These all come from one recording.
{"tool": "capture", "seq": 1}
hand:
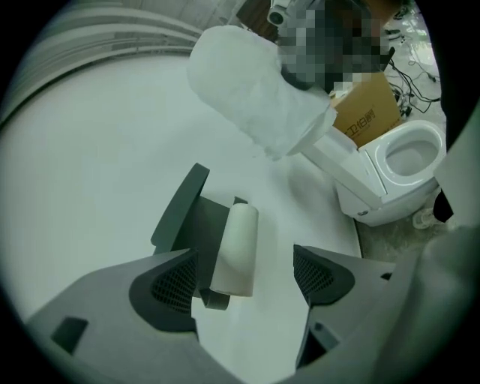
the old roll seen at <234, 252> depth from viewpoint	0.115 m
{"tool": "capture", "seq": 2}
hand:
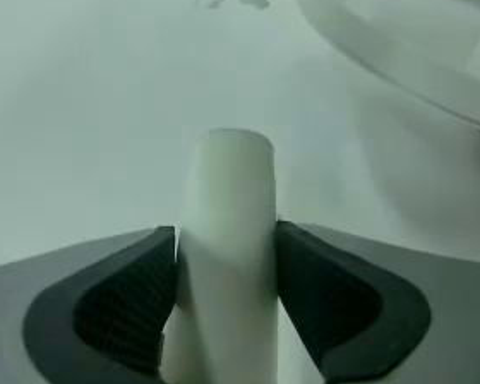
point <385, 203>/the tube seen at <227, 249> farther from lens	Point <385, 203>
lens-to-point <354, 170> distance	0.283 m
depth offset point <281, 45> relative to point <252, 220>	0.202 m
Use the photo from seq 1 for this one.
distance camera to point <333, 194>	0.425 m
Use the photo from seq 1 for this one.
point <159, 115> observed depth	0.266 m
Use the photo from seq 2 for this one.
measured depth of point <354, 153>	0.290 m
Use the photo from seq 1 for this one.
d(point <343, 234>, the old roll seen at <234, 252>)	0.546 m
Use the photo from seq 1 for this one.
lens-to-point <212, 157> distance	0.280 m
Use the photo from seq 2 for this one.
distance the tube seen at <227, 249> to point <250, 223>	0.015 m
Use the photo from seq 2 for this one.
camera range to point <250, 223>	0.121 m
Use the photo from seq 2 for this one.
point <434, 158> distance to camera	0.311 m
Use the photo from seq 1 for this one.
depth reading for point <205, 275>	0.155 m
